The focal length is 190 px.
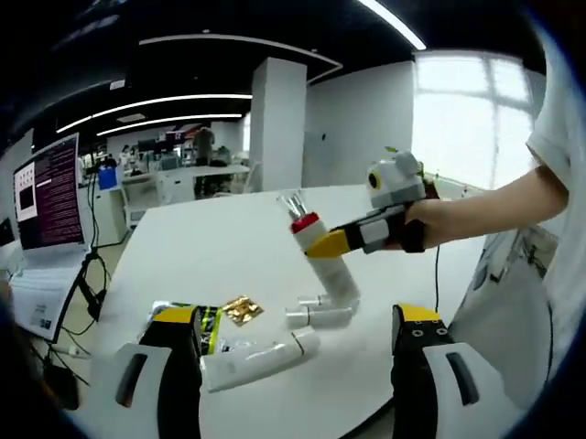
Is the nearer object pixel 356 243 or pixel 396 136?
pixel 356 243

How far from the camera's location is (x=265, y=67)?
2.337 metres

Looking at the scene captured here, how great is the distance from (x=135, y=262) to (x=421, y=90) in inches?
126.75

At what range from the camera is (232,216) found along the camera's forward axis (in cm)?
83.0

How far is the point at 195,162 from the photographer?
3.478 meters

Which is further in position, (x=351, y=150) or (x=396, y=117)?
(x=351, y=150)

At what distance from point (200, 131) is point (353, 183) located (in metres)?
3.349

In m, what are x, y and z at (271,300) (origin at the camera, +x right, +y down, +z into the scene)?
(-0.054, 0.168, 0.379)

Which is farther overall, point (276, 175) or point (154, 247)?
point (276, 175)

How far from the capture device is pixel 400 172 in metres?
0.229

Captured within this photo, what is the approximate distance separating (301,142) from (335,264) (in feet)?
10.541

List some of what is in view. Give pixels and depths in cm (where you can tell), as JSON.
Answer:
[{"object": "white tube", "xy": [261, 359], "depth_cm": 22.5}, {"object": "green packet", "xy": [212, 329], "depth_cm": 28.7}, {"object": "laptop", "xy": [46, 197]}, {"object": "white pump bottle", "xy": [325, 261], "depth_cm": 23.8}, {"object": "white table", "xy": [229, 247], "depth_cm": 57.3}, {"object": "gold sachet", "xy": [242, 309], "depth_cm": 34.5}]

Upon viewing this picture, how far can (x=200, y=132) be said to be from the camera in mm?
3517

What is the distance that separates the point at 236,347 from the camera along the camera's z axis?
259 millimetres

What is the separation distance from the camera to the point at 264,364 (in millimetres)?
221

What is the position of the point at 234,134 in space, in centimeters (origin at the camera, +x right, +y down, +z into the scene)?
(-205.5, -279.2, 573.5)

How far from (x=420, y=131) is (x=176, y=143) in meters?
5.358

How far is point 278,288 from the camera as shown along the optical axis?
1.364 feet
